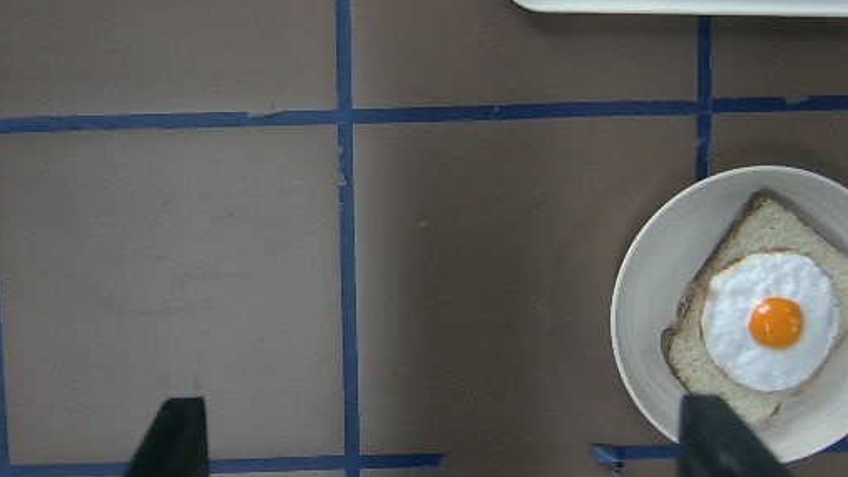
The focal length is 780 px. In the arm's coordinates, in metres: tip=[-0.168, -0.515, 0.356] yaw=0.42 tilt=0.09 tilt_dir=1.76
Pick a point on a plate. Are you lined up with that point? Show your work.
Plate: at (638, 312)
Where the gripper would land: (388, 208)
Gap right in the picture ≈ 0.166 m
Gap up in the picture ≈ -0.072 m
Picture right, in the arm's axes = (cos(yaw), sin(yaw)) = (cos(0.42), sin(0.42)) = (0.913, 0.408)
Picture up, in the arm's axes = (-sin(yaw), cos(yaw)) = (-0.408, 0.913)
Move = gap right × picture right + gap up × picture up = 0.166 × (0.913, 0.408) + (-0.072) × (-0.408, 0.913) = (0.181, 0.002) m
Goal = tip + move = (-0.168, -0.515) + (0.181, 0.002) = (0.013, -0.513) m
Length of the move = √(0.181² + 0.002²) = 0.181 m
Lined up (within 0.02 m)? 0.181 ≥ 0.02, so no
